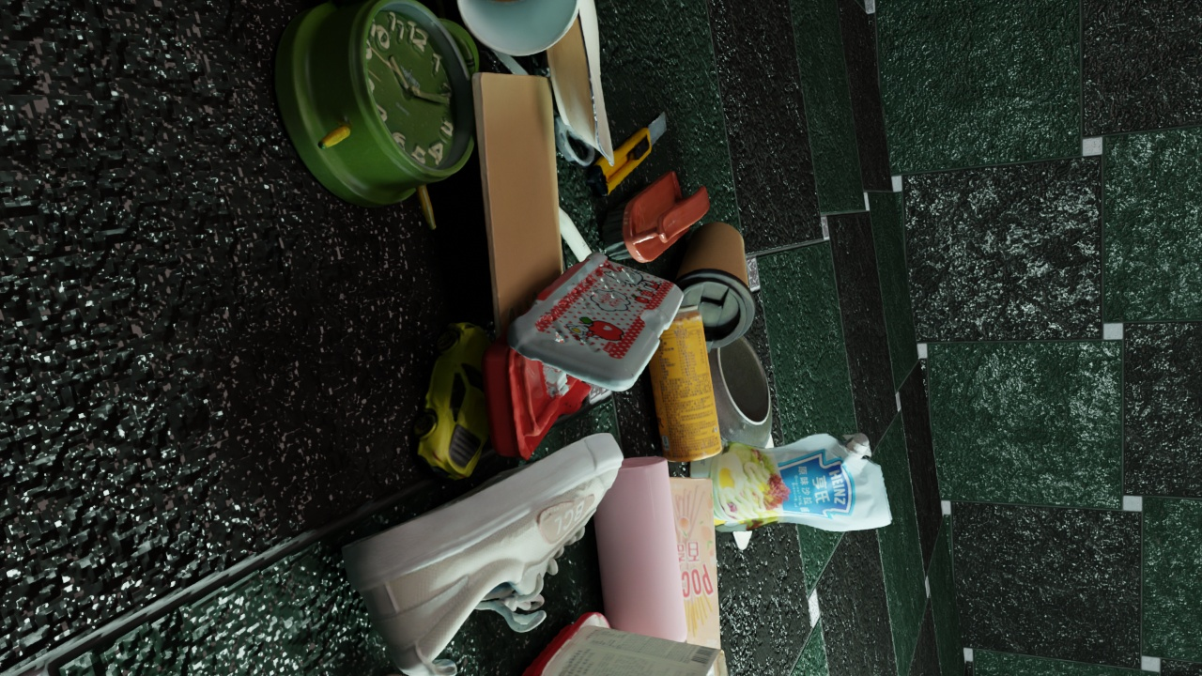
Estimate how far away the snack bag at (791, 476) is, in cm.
87.6
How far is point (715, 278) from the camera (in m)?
0.86
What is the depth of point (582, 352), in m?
0.53
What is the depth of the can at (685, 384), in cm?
83.1
